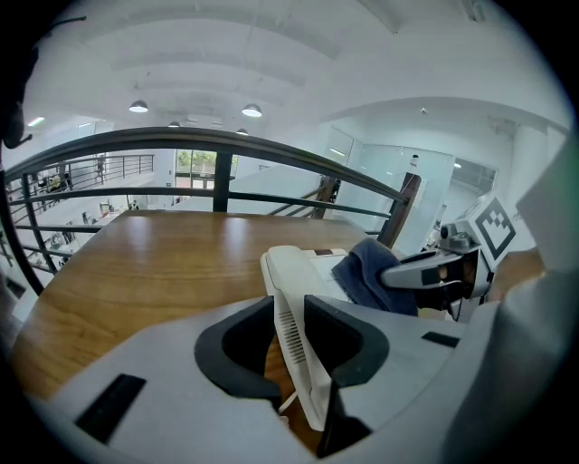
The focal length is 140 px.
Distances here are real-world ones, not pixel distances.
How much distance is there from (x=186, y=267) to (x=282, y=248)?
205mm

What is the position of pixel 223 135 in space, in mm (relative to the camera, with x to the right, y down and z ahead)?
(-245, -346, 400)

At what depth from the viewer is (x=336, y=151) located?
4241mm

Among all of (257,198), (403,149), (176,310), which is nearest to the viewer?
(176,310)

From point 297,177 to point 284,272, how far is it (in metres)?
2.481

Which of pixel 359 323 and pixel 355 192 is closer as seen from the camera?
pixel 359 323

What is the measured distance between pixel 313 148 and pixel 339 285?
4757 millimetres

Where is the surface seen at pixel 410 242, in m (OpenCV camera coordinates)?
(3.400, 0.302, 3.180)

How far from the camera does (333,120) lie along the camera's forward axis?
3446 mm

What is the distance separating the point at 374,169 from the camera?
4.148 meters

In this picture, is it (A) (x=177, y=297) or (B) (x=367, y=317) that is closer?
(B) (x=367, y=317)

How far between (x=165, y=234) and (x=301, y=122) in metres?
5.026

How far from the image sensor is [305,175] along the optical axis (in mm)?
2470

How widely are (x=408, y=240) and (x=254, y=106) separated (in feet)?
20.042

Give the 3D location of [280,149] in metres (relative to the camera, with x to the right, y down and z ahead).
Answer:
(-0.046, -0.331, 0.503)

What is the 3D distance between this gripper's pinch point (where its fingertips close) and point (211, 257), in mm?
242

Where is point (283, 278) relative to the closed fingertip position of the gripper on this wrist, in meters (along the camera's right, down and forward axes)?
(-0.016, -0.003, 0.031)

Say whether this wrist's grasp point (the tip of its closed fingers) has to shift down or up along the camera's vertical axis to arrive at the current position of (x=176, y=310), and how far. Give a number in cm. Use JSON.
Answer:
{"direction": "down", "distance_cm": 6.4}

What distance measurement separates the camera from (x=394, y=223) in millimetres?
1302

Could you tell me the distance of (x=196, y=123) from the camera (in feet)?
14.512

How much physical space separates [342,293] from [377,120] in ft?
18.288

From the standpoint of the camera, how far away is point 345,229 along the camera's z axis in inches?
24.35

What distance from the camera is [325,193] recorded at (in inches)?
108.67

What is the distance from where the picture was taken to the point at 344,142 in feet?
13.575

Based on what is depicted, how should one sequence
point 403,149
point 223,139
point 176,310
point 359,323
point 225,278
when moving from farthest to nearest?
point 403,149 → point 223,139 → point 225,278 → point 176,310 → point 359,323

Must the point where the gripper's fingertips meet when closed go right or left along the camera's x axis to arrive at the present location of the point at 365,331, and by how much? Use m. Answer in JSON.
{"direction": "right", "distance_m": 0.029}

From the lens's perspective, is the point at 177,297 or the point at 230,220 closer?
the point at 177,297
